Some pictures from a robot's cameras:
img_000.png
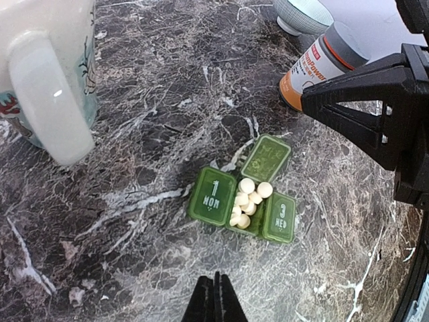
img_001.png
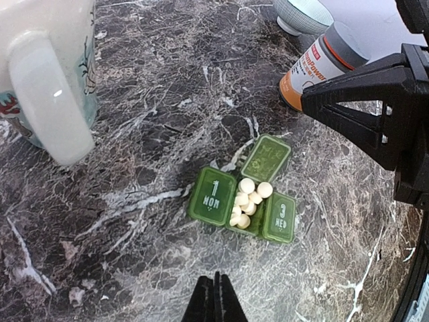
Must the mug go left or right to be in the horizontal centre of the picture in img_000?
right

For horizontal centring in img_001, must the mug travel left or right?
right

